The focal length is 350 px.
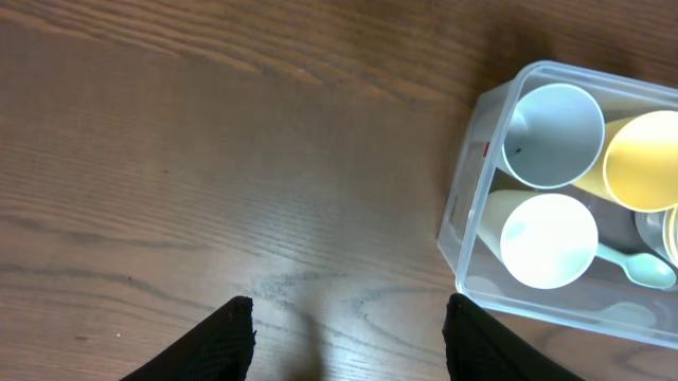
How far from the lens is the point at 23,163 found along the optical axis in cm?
33.9

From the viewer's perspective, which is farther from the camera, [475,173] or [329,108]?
[329,108]

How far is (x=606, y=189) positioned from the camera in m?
0.259

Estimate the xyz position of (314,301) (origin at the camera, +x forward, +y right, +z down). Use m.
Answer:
(0.367, -0.029, 0.118)

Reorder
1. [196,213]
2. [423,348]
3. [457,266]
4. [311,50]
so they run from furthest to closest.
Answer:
[423,348]
[196,213]
[311,50]
[457,266]

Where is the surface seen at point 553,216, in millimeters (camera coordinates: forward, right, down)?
(263, 163, 20)

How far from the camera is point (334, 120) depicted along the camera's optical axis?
1.105 ft

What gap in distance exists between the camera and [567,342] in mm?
379

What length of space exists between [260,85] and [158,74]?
9.8cm

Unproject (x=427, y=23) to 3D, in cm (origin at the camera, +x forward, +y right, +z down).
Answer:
(32.3, 8.1, -15.8)

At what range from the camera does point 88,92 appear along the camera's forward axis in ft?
1.078

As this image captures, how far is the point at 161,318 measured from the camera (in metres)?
0.368

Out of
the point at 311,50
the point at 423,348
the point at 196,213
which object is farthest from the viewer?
the point at 423,348

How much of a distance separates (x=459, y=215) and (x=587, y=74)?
0.447 feet

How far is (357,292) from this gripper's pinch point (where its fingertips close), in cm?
28.2

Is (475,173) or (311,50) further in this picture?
(311,50)

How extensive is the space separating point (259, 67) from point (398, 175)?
172 mm

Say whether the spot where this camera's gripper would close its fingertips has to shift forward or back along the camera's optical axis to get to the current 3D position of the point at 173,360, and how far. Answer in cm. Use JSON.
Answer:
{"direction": "back", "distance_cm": 3.5}

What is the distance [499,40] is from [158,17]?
323 mm

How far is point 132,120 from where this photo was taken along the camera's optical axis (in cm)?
33.3

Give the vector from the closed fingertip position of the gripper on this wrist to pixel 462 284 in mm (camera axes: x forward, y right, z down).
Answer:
(167, 93, 37)

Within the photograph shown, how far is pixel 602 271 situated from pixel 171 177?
1.520ft

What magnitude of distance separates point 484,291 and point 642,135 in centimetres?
17.0

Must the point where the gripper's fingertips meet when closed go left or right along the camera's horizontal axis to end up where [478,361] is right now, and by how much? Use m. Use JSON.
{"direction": "right", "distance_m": 0.030}

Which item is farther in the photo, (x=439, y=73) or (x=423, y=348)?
(x=423, y=348)

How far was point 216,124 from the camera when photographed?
1.101ft

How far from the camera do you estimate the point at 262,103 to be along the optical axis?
1.093ft
